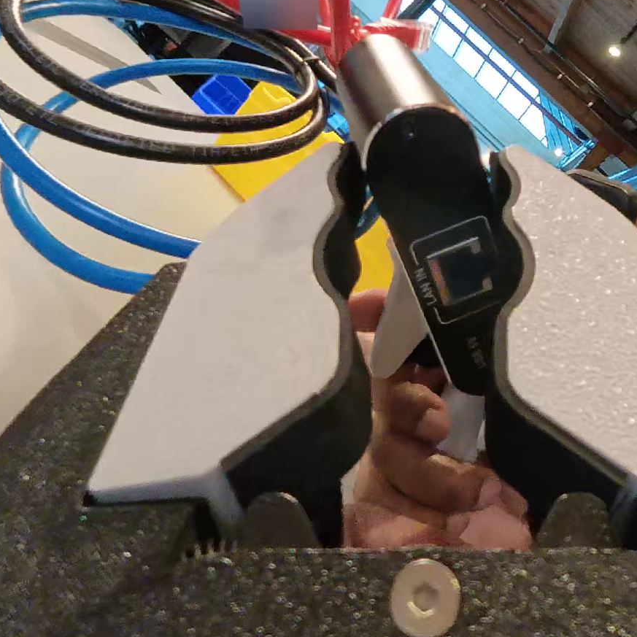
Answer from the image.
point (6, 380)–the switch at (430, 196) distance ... 0.15 m
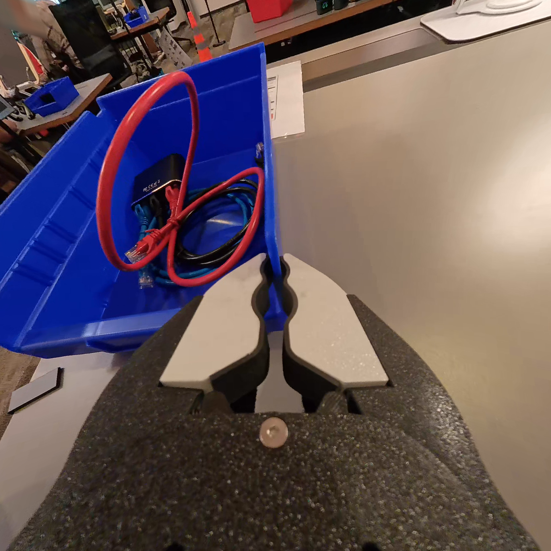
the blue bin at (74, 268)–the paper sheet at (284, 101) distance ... 0.39 m
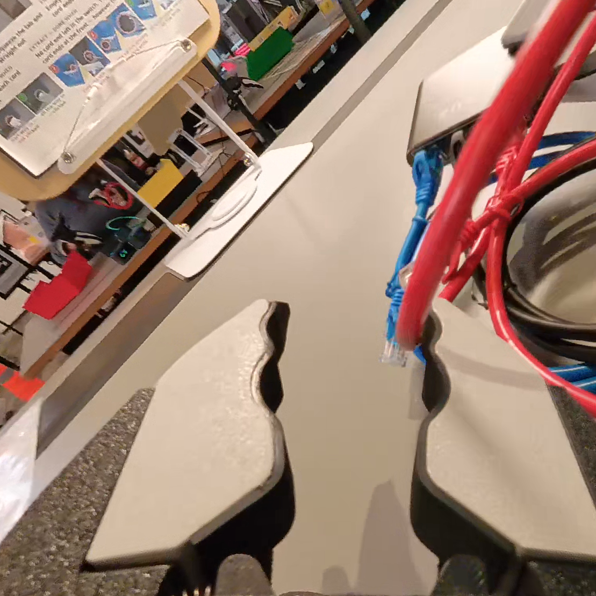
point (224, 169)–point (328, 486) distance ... 1.69 m
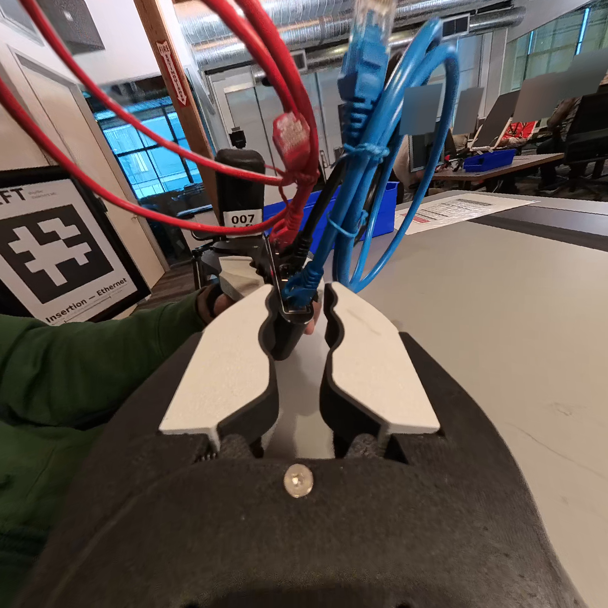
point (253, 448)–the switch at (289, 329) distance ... 0.11 m
